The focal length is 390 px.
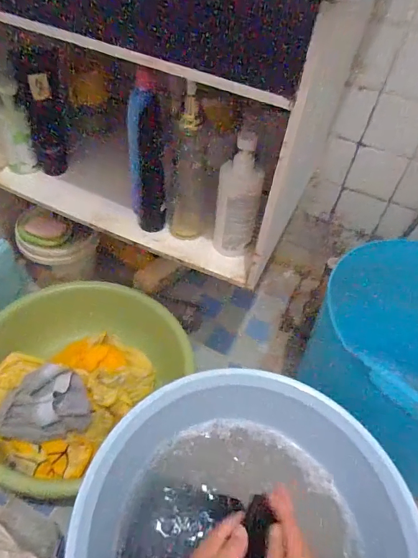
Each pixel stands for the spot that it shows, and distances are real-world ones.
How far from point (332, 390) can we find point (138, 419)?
61.2cm

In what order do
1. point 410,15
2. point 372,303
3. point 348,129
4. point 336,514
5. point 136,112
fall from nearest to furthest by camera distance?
point 336,514 < point 136,112 < point 410,15 < point 348,129 < point 372,303

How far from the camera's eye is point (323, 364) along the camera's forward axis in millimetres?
981

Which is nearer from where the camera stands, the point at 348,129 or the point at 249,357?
the point at 348,129

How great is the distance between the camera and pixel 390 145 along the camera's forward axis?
0.825m

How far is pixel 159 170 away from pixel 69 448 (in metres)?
0.494

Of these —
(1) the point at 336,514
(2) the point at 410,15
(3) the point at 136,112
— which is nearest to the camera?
(1) the point at 336,514

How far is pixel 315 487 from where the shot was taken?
1.820 feet

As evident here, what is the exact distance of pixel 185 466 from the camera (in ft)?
1.831

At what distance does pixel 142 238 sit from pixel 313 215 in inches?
20.57

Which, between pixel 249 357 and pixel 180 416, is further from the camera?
pixel 249 357

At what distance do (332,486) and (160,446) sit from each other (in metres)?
0.251

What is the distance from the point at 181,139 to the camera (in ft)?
2.004

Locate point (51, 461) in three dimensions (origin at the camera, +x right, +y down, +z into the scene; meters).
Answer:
(-0.264, 0.305, 0.651)

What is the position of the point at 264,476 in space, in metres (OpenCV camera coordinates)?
(0.082, 0.288, 0.568)

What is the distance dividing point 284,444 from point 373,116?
2.203 ft

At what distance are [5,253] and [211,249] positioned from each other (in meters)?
0.475

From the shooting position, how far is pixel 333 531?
0.524 metres

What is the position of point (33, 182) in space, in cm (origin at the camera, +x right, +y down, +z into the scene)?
(-35.1, -19.3, 77.5)

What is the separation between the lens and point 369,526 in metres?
0.500

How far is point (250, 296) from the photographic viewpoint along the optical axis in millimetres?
1002

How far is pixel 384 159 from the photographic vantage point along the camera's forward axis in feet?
2.775

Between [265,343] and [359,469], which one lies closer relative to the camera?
[359,469]
